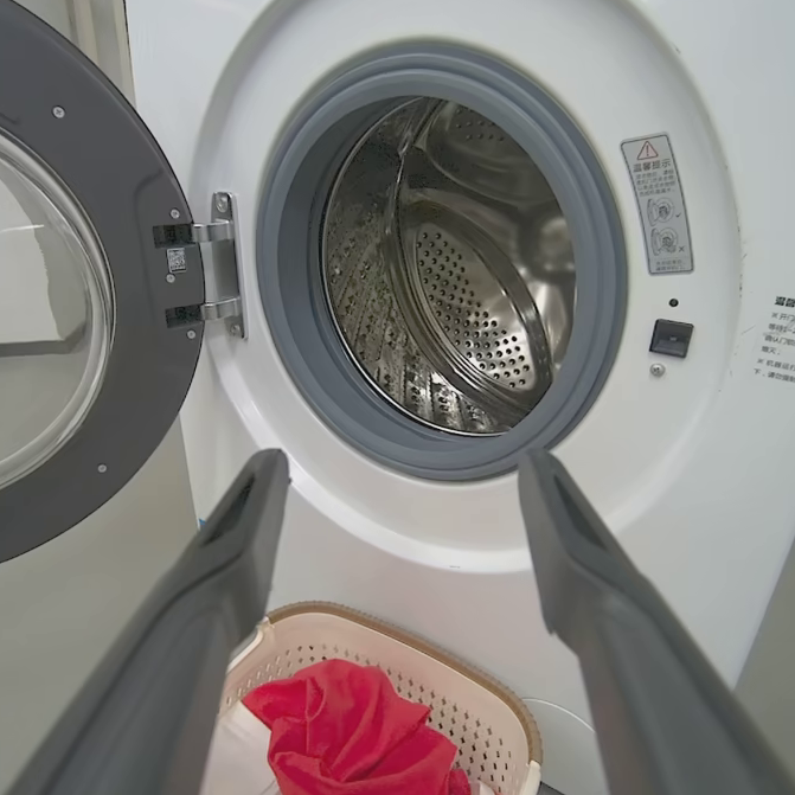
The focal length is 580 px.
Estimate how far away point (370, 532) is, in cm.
58.2
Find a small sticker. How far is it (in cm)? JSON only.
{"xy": [177, 260], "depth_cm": 53.2}
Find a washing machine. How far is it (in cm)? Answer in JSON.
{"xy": [764, 89], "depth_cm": 28.7}
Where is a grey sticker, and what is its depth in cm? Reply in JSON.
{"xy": [655, 204], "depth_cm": 34.9}
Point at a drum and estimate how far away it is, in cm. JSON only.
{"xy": [456, 277], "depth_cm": 86.0}
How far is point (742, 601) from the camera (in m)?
0.384
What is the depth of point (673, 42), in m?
0.302
